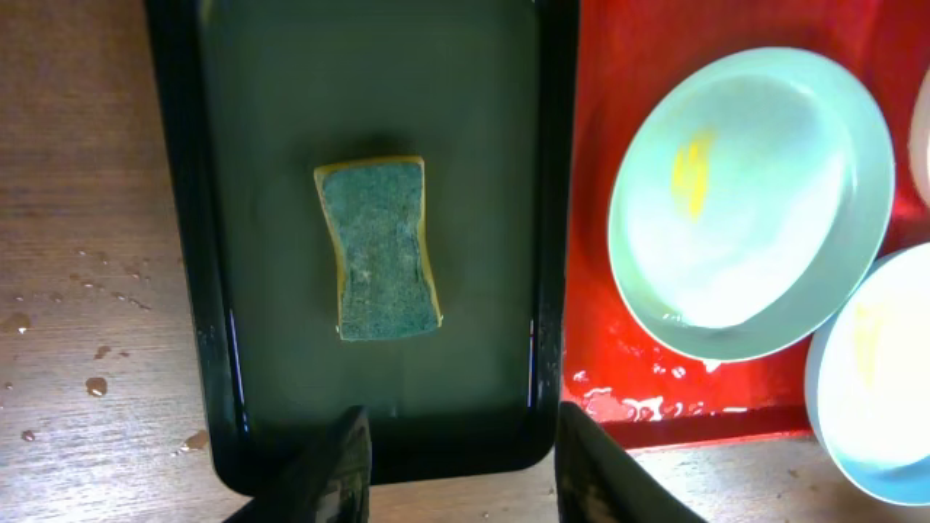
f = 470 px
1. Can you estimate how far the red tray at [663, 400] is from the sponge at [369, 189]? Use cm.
24.2 cm
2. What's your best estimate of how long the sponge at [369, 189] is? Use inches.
3.7 in
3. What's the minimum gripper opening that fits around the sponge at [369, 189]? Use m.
0.046 m
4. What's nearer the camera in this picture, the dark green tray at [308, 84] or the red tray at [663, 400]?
the dark green tray
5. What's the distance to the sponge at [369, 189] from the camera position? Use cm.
23.5 cm
